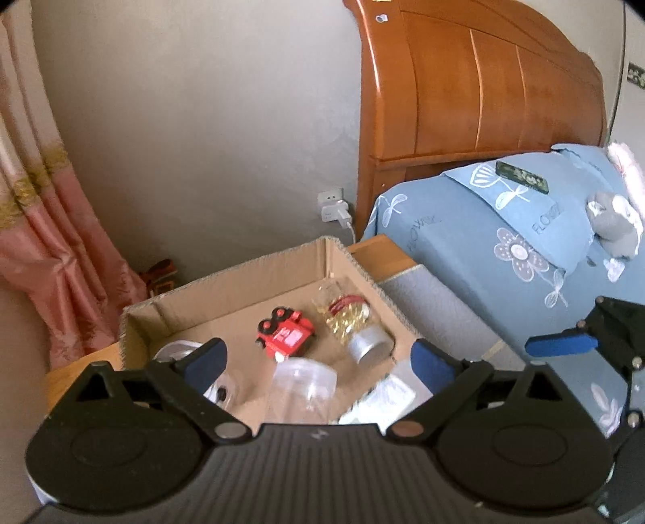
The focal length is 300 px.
How much depth separates point (440, 420) from point (435, 125)? Reply in plain English. by 61.4 centimeters
please estimate depth for the charger @ (335, 206)
Reply in plain English. Depth: 94.3 centimeters.
Which is farther out, the cardboard box @ (226, 274) or the wooden headboard @ (484, 81)? Reply in plain English. Looks like the wooden headboard.
I'd like the distance from the camera to the red toy vehicle @ (284, 335). Reply in plain English. Maybe 28.1 centimeters.
